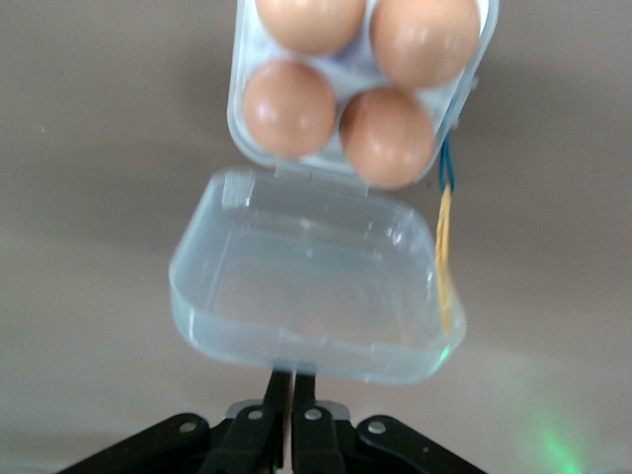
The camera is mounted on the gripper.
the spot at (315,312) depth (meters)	0.20
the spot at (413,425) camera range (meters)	0.43
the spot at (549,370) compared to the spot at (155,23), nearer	spot at (155,23)
